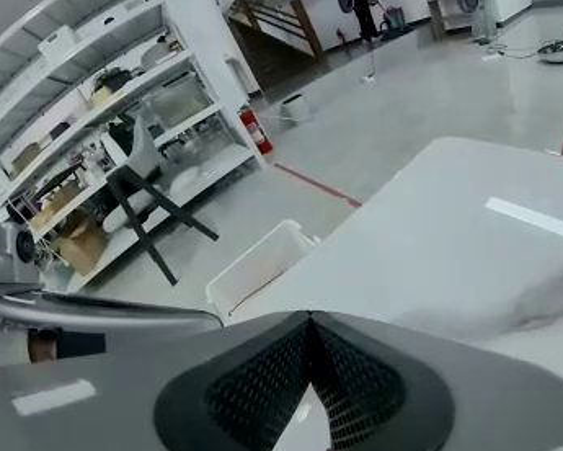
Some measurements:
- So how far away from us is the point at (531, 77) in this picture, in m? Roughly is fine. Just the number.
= 0.94
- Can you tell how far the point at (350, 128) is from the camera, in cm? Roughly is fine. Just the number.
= 166
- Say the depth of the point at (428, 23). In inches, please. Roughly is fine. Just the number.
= 101
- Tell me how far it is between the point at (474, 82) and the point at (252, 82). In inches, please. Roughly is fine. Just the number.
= 130
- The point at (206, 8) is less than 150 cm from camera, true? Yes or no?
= No.
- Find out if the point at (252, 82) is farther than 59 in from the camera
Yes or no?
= Yes.
